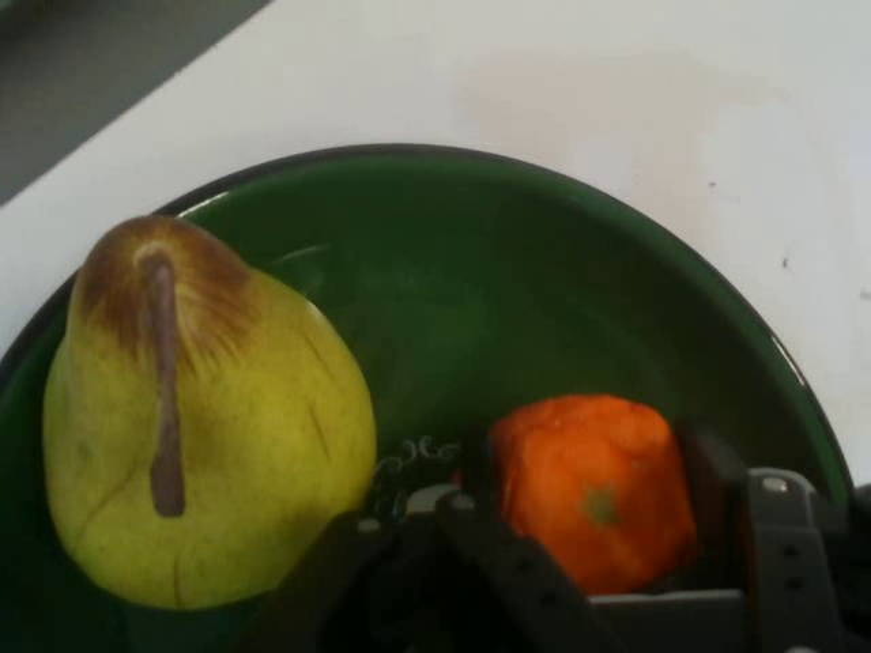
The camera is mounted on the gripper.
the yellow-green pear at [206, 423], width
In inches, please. 2.9in
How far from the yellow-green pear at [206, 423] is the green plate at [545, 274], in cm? 12.9cm
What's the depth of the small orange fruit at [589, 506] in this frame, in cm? 16.1cm
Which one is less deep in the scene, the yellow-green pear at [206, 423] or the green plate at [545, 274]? the yellow-green pear
